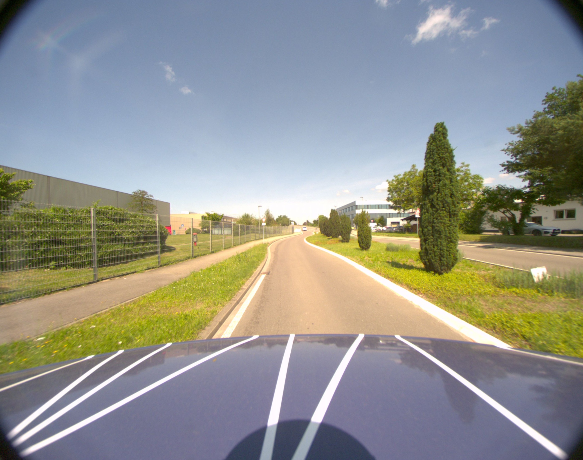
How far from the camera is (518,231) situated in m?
20.1

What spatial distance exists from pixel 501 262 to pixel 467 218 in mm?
16949

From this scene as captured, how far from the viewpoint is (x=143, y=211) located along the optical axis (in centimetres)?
5482

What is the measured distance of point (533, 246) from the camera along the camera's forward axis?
40.9 ft

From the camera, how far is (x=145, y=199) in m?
55.4

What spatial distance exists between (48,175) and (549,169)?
6782cm

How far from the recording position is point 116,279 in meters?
6.50

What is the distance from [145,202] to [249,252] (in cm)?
6702

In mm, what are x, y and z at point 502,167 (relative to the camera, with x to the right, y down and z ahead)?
(20282, -6213, 19760)

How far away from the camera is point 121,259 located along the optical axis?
8000 mm

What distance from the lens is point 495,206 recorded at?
65.7ft

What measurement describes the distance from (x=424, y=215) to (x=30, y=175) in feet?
191

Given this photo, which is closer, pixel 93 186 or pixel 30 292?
pixel 30 292

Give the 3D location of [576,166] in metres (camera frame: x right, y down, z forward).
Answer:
(13.09, -3.05, 9.43)

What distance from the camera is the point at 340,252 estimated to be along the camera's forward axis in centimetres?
1319

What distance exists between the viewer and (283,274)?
304 inches

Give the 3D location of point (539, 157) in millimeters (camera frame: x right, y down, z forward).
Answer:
(14070, -4241, 11671)

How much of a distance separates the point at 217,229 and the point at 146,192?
55.6 metres

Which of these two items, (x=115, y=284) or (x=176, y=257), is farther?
(x=176, y=257)

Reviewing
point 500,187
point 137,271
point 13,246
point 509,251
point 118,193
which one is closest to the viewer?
point 13,246

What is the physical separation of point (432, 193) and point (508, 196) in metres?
21.9

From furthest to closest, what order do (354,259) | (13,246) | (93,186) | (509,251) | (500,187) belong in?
(93,186) > (500,187) > (509,251) > (354,259) > (13,246)

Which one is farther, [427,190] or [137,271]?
[137,271]
